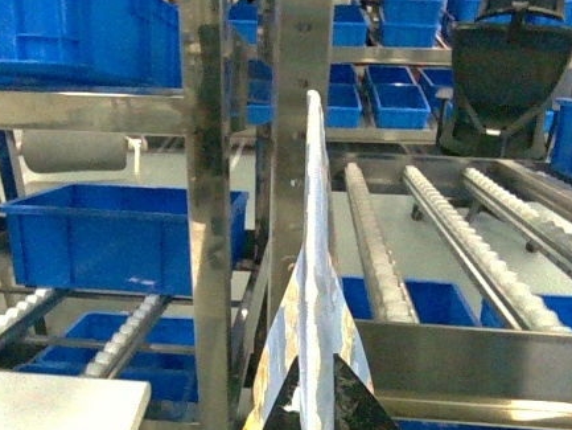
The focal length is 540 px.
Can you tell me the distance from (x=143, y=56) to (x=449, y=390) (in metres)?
0.558

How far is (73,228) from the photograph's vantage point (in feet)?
3.269

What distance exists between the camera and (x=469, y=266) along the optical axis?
2.497ft

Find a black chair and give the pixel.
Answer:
(509, 64)

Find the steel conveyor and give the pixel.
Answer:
(496,363)

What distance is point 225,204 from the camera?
562 mm

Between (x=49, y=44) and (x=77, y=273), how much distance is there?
2.114 ft

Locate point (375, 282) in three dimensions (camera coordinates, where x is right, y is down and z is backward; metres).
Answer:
(0.113, 0.085, -0.673)

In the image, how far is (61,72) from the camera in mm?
489

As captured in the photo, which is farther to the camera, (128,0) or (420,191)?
(420,191)

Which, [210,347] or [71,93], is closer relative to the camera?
[71,93]

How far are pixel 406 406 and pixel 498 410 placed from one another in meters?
0.090

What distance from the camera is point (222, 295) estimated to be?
0.603 m

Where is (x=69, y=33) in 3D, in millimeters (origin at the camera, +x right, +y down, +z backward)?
(-187, -156, -466)

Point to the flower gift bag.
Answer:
(317,217)

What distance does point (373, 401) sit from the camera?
7.8 cm

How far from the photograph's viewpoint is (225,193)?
1.829 feet

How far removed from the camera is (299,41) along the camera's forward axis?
512 millimetres

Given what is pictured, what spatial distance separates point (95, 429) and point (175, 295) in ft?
1.408

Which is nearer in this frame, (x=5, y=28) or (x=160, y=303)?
(x=5, y=28)
